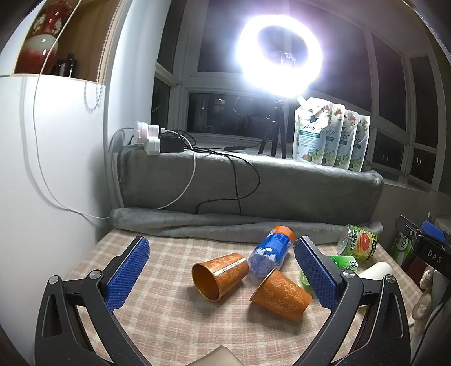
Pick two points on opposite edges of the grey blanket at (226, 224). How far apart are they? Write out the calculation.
Physical size ≈ 6.6 cm
Edge pixels: (225, 240), (227, 214)
Apparent size = √((227 − 225)² + (240 − 214)²) = 26 px
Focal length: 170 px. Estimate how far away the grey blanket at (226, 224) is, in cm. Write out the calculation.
Distance = focal length × physical size / apparent size = 170 × 6.6 / 26 = 43.2 cm
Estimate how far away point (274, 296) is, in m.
0.211
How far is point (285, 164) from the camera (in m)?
0.408
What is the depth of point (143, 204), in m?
0.448
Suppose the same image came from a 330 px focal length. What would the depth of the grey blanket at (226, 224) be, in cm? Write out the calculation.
Distance = focal length × physical size / apparent size = 330 × 6.6 / 26 = 83.8 cm
